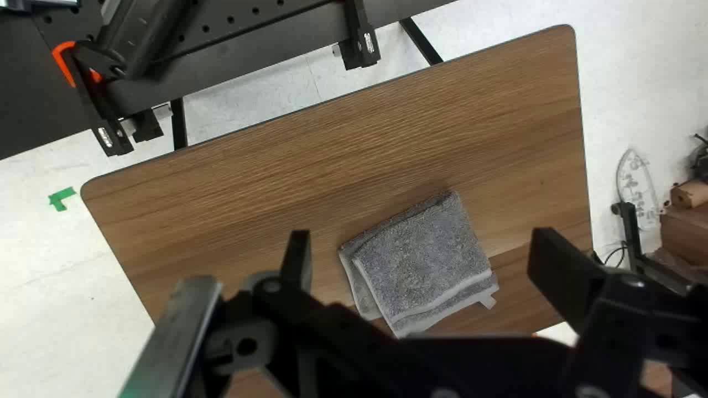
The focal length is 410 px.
- Is it the case that the spot at (x=48, y=355) is closer to the camera than the table @ (x=354, y=161)?
A: Yes B: No
- B: No
- Estimate how far from the lens the folded grey towel @ (x=425, y=265) is.
A: 3141 mm B: 1008 mm C: 1780 mm D: 571 mm
- D: 571 mm
- camera to the spot at (x=29, y=251) distance pls
A: 297 mm B: 585 mm C: 1155 mm D: 2278 mm
- C: 1155 mm
- Tell me the distance between the camera and the spot at (x=565, y=283).
A: 81 mm B: 136 mm
- B: 136 mm
- In this picture, how far from the camera is the spot at (x=411, y=168)?
A: 537 mm B: 2526 mm C: 1164 mm
- A: 537 mm
- What is the direct line distance between the folded grey towel @ (x=425, y=265) and the spot at (x=524, y=99)?
A: 86 mm B: 179 mm C: 124 mm D: 258 mm
- D: 258 mm
